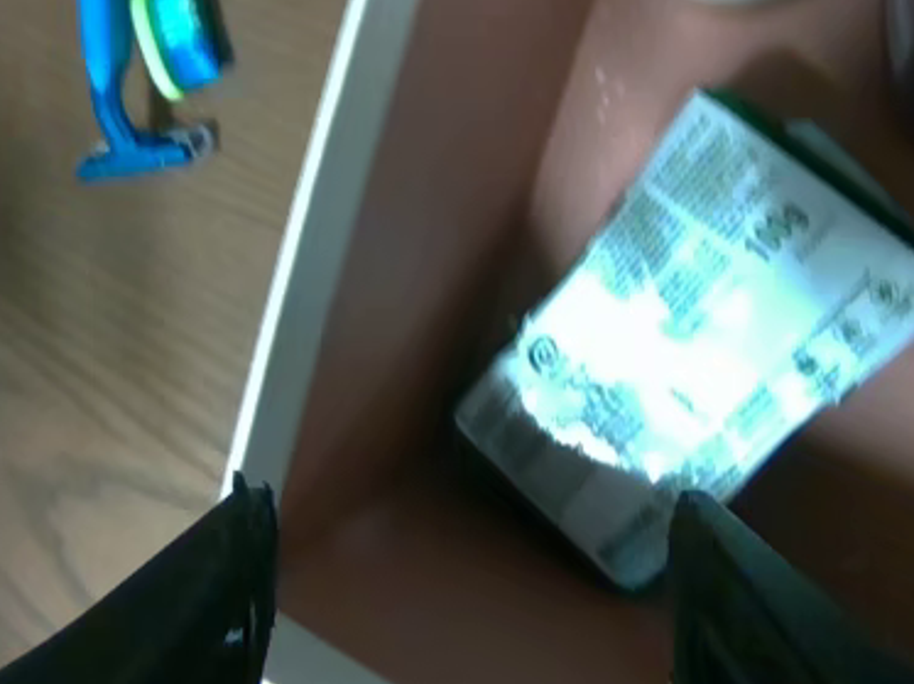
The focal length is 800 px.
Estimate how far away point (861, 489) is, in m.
0.163
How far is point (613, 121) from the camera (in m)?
0.174
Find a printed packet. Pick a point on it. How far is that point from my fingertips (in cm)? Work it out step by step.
Where the fingertips would meet: pixel (468, 553), depth ≈ 9.5 cm
Printed packet: pixel (711, 354), depth ≈ 14.4 cm
Forward = object depth − fingertip depth = 14.4 − 9.5 = 4.9 cm
Right of the fingertips ≈ 4.4 cm
Down from the fingertips ≈ -1.8 cm
Distance = √(forward² + right² + down²) = √(4.9² + 4.4² + (-1.8)²) = 6.8 cm
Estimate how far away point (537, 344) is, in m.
0.159
